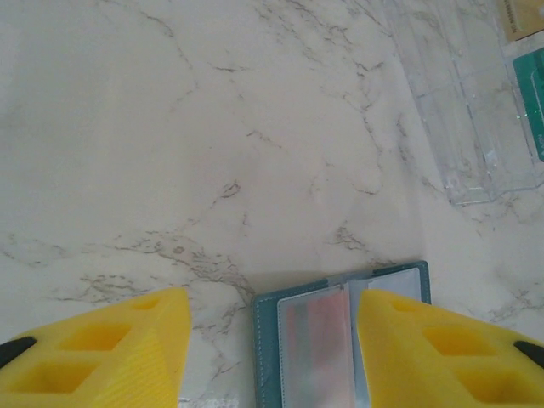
What forward advance puts the fingertips level with the reddish card at <315, 340>? No need to be exact. Tell me briefly.
Answer:
Estimated 7 centimeters.
I'm teleoperating. How do I nudge the gripper in its own frame to get to the open teal wallet at <340, 340>? No need to be exact. Tell me briefly.
Answer:
That's 4 centimeters right, 11 centimeters down and 7 centimeters forward.
Does the reddish card at <315, 340> appear on the left or right relative to the tool tip? Tell me briefly.
Answer:
I'm going with right.
How much up-down offset separates the reddish card at <315, 340> from the TCP's approach line in the tool frame? No need to be exact. Tell me briefly.
Answer:
Offset is 10 centimeters down.
